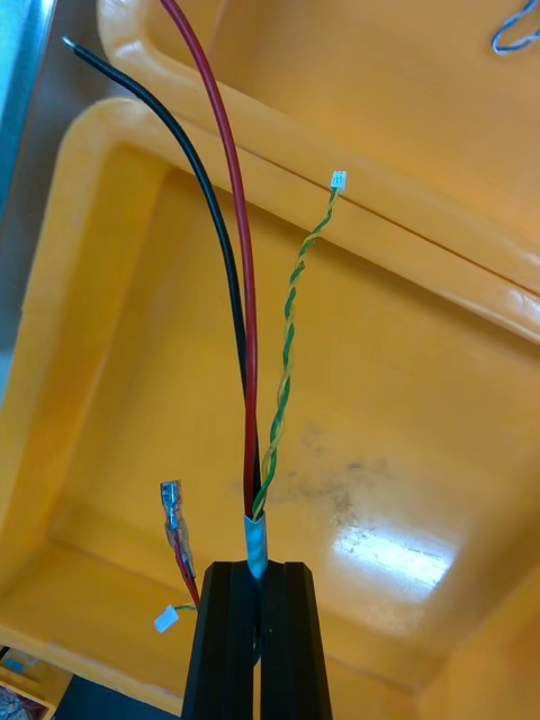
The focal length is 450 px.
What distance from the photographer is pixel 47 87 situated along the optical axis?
208 mm

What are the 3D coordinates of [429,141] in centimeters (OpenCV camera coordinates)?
(7.7, -10.0, 20.1)

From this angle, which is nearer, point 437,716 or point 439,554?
point 439,554

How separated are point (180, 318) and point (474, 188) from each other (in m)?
0.160

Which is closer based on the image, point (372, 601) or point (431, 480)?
point (431, 480)

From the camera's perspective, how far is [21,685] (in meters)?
1.429

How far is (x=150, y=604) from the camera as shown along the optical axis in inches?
12.06

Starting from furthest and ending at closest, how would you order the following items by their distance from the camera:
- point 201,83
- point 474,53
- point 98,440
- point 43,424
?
point 98,440 → point 43,424 → point 474,53 → point 201,83

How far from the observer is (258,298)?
0.236 m

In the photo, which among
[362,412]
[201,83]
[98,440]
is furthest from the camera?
[98,440]

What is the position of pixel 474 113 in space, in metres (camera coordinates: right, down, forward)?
(0.095, -0.110, 0.195)

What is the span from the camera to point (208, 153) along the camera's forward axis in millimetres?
152

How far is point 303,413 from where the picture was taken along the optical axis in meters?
0.258

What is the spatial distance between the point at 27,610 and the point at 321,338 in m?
0.244

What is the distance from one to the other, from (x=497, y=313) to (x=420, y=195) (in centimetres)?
5.2

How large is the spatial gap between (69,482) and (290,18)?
0.288 meters

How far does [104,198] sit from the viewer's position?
0.558 feet

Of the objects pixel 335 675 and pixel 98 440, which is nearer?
pixel 98 440

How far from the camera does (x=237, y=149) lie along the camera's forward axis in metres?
0.151

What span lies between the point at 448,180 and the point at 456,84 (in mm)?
39

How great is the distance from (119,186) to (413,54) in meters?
0.138

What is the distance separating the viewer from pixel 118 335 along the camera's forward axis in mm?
252

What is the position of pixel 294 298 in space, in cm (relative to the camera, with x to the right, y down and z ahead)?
(1.7, -3.2, 23.1)
